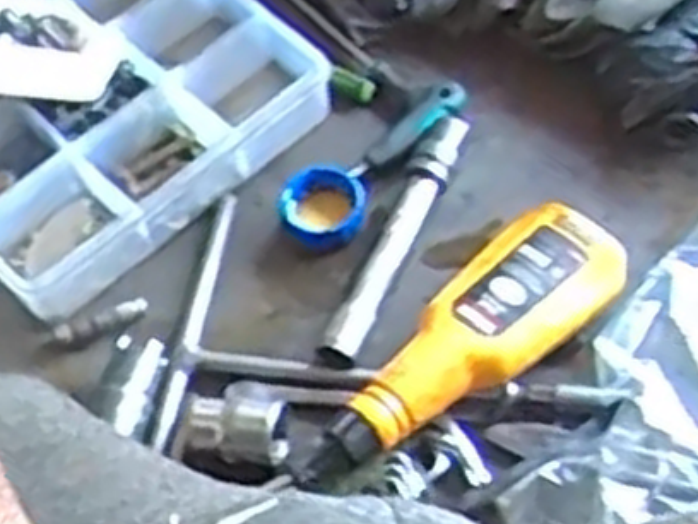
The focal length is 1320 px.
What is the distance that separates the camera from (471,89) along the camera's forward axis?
72.2 cm

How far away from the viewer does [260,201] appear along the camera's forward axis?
69.8cm

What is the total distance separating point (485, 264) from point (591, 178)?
0.304 feet

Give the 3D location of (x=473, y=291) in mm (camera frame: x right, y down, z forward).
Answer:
(58, 14, 613)

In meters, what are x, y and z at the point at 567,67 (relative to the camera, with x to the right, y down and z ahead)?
(0.117, -0.105, 0.704)

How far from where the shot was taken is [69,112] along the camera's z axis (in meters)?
0.692

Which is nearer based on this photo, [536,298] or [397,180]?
[536,298]

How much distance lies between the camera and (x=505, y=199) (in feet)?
2.225

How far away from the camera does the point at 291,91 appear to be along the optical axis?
0.690 m

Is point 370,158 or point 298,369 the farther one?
point 370,158

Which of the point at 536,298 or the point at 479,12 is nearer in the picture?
the point at 536,298

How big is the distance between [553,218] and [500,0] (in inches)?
5.93

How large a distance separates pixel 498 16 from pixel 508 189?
106 millimetres

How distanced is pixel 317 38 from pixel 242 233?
4.39 inches

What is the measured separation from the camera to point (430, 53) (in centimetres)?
73.4

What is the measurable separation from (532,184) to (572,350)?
0.102 meters

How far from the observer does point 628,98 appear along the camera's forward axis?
68.6cm

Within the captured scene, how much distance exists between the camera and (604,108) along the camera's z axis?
69.0cm

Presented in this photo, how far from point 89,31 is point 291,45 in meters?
0.106

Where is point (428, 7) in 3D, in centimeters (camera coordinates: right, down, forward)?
(4.4, -14.1, 73.4)

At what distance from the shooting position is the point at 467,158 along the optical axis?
70.2 centimetres
